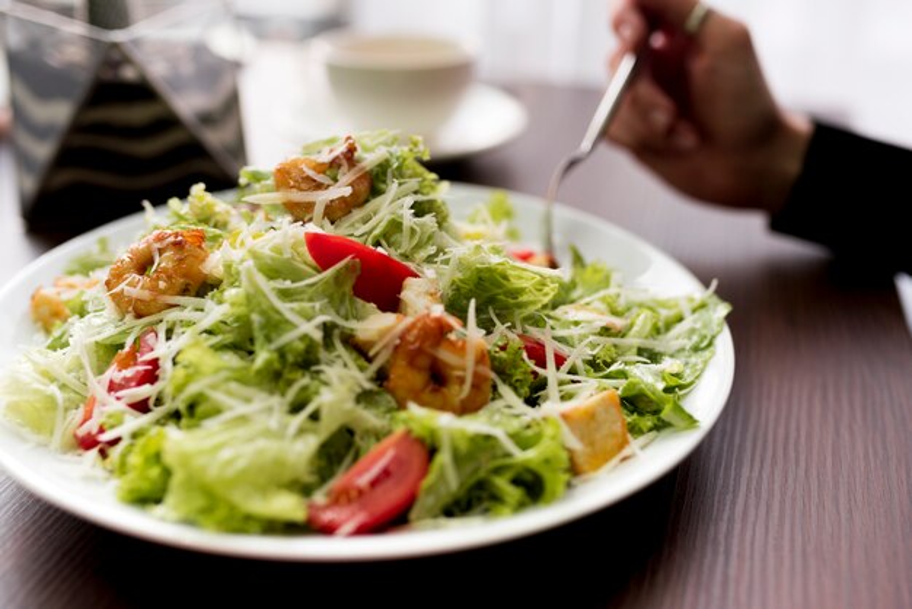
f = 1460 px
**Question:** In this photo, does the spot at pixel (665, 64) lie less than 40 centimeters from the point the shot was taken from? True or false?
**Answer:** False.

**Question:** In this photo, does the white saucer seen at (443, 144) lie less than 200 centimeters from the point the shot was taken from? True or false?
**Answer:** True.

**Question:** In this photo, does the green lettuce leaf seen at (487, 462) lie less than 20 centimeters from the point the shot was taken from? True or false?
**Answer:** False.

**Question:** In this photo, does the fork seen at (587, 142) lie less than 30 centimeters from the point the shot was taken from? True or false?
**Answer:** False.

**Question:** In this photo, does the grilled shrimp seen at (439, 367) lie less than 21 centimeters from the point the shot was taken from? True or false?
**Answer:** False.

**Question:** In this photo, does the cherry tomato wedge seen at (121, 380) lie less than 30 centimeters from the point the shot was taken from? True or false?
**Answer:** False.

